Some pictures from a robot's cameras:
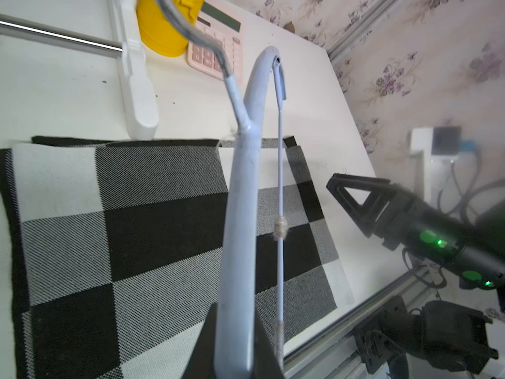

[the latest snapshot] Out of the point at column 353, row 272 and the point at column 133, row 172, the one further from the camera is the point at column 353, row 272.
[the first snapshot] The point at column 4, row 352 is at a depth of 17 centimeters.
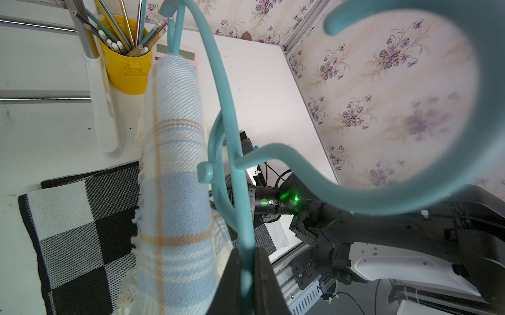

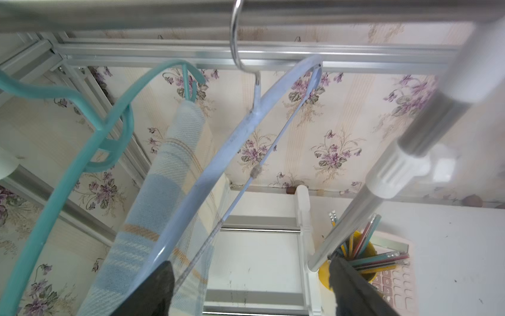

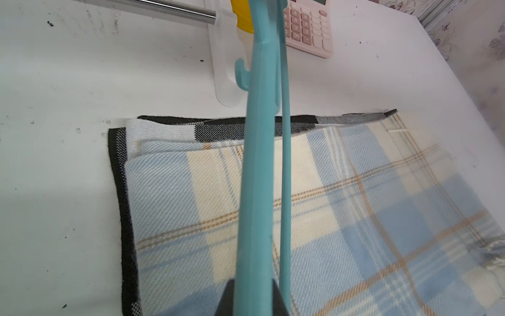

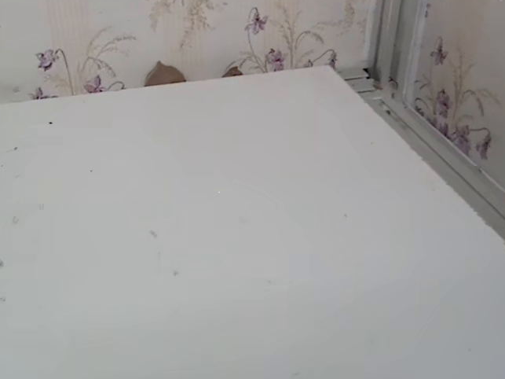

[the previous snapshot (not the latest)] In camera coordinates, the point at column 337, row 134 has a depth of 32 centimeters.
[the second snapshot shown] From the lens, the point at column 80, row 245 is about 31 centimeters away.
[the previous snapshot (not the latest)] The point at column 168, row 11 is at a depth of 32 centimeters.
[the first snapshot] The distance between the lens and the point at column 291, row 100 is 56 centimeters.
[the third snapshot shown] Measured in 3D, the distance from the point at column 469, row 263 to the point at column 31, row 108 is 94 centimeters.
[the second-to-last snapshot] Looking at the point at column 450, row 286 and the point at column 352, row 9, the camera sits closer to the point at column 450, row 286.
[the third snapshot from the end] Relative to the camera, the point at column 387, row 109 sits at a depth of 41 centimeters.
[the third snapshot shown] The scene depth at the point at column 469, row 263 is 48 centimeters.
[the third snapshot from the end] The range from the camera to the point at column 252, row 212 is 56 centimeters.
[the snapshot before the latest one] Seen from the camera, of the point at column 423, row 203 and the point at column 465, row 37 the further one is the point at column 465, row 37.
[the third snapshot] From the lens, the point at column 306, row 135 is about 48 centimeters away.
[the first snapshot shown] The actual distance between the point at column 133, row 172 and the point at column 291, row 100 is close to 43 centimeters.
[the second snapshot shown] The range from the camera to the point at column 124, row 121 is 40 centimeters.
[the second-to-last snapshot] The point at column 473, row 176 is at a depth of 48 centimeters.
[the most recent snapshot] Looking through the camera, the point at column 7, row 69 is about 49 centimeters away.
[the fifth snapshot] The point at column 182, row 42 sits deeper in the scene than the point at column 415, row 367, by 27 centimeters.
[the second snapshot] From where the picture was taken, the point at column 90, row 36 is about 32 centimeters away.
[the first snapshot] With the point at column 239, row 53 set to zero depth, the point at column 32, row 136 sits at -24 centimeters.
